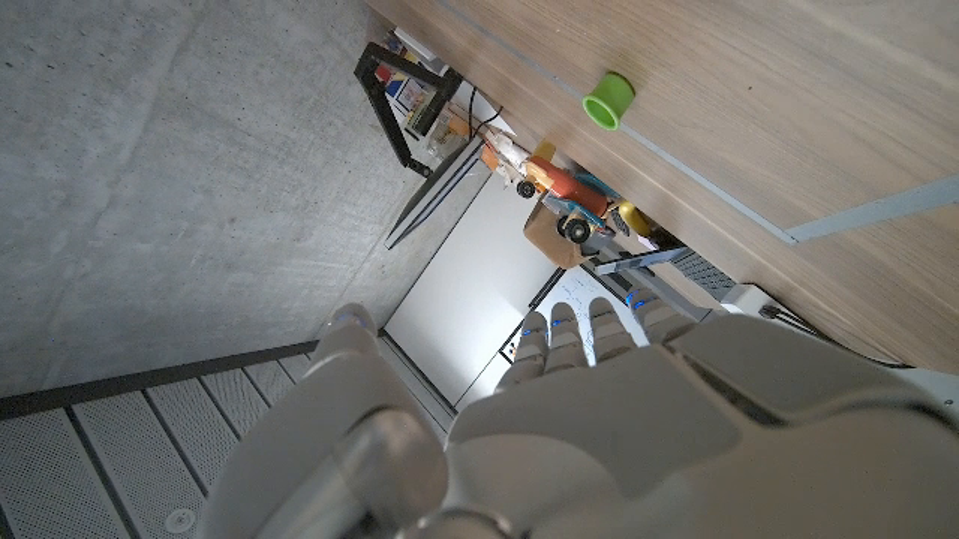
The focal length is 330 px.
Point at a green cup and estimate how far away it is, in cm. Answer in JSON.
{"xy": [607, 102], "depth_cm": 35.0}
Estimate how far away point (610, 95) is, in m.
0.35
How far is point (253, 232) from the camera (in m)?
1.37
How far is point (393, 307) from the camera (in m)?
2.85
